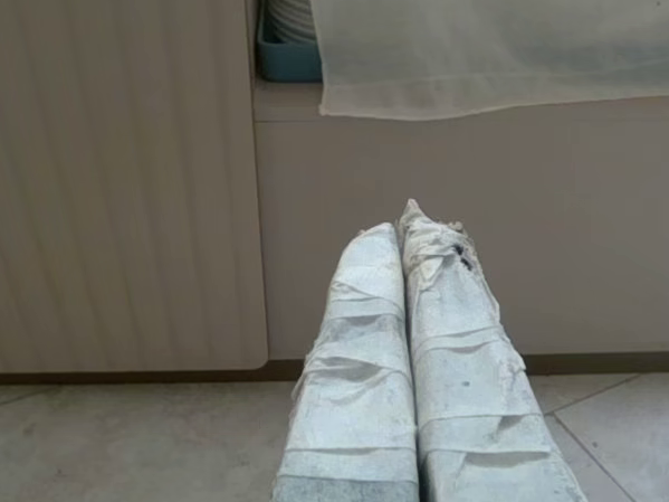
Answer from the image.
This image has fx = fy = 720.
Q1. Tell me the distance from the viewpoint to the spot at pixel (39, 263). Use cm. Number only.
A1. 86.3

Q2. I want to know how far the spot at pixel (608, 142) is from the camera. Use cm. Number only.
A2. 80.3

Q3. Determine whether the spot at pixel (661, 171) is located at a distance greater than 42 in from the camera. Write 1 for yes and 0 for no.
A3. 0

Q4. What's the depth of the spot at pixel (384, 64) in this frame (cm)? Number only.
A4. 77.4

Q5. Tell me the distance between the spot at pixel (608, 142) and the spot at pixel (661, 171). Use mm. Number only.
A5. 80

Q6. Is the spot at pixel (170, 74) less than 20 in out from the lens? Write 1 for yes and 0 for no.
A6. 0

